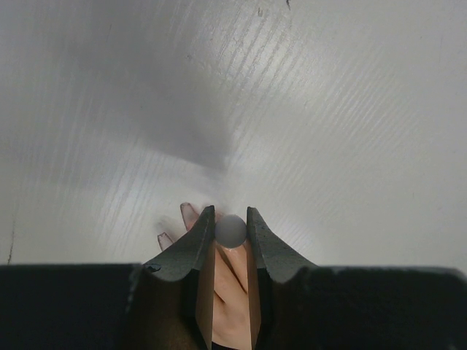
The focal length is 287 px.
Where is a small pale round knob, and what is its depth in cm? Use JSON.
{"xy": [231, 230], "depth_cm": 12.6}
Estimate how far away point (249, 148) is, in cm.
16.1
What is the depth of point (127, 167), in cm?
15.5
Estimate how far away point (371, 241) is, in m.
0.237
